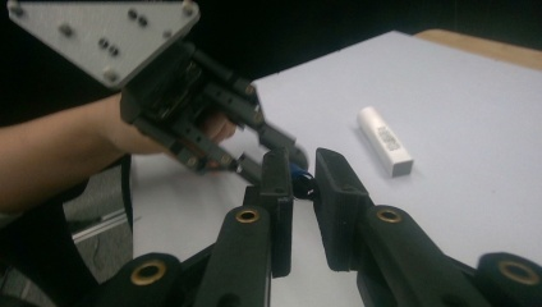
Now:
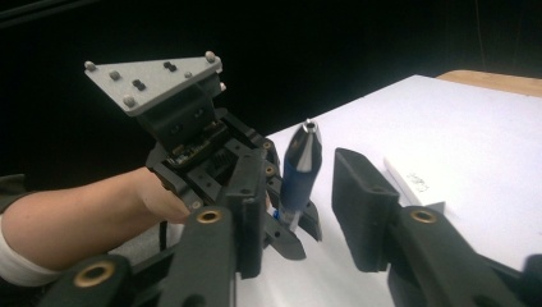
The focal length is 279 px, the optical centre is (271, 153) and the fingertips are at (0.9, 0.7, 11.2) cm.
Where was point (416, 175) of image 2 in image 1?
[388, 133]
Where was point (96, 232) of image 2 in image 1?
[53, 170]
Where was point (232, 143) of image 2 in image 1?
[211, 89]
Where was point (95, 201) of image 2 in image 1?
[45, 141]
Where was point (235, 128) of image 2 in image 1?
[212, 72]
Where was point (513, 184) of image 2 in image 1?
[475, 145]
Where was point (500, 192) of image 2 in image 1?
[463, 152]
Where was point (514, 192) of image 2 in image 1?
[475, 153]
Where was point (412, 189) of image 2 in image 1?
[384, 148]
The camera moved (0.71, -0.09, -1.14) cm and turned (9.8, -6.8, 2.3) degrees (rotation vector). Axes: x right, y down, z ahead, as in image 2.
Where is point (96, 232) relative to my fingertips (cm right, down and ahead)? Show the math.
In image 1: (53, 170)
Lens distortion: small
Corrected for the turn = (53, 170) rotated by (-9.8, 6.8, -2.3) degrees = (99, 223)
Disparity in y = 223 - 232 = -9 px, too small to triangulate
Estimated depth ~ 28.0 cm
Right of the camera ~ -17.8 cm
Down from the camera ~ 8.0 cm
Offset = (right, down, depth) - fingertips = (-17.8, 8.0, 28.0) - (0.9, 0.7, 11.2) = (-18.7, 7.3, 16.8) cm
Is that point where the fingertips would close? no
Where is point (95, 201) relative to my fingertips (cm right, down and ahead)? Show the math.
In image 1: (45, 141)
Lens distortion: small
Corrected for the turn = (45, 141) rotated by (-9.8, 6.8, -2.3) degrees = (94, 196)
Disparity in y = 196 - 201 = -5 px, too small to triangulate
Estimated depth ~ 27.3 cm
Right of the camera ~ -17.4 cm
Down from the camera ~ 4.8 cm
Offset = (right, down, depth) - fingertips = (-17.4, 4.8, 27.3) - (0.9, 0.7, 11.2) = (-18.3, 4.1, 16.1) cm
Is that point where the fingertips would close? no
